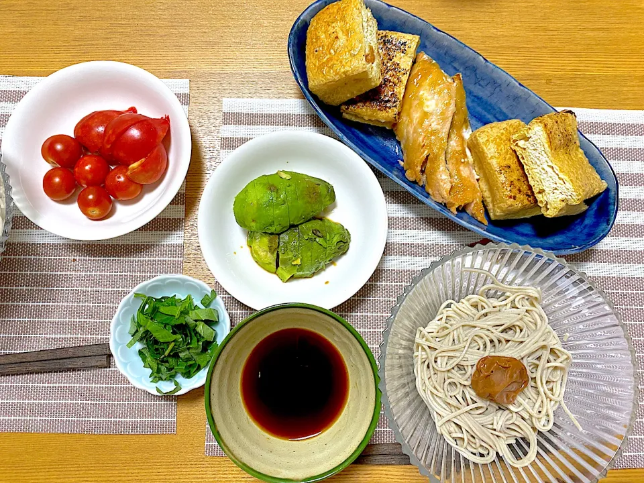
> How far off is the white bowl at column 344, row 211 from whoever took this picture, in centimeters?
About 52.1 cm
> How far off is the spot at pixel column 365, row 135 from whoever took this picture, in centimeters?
About 52.0 cm
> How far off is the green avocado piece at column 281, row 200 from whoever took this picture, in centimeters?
About 48.0 cm
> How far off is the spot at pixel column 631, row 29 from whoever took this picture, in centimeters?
About 54.2 cm
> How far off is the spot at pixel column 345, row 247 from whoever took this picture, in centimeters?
About 50.7 cm
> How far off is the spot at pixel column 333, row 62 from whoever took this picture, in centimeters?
About 47.0 cm
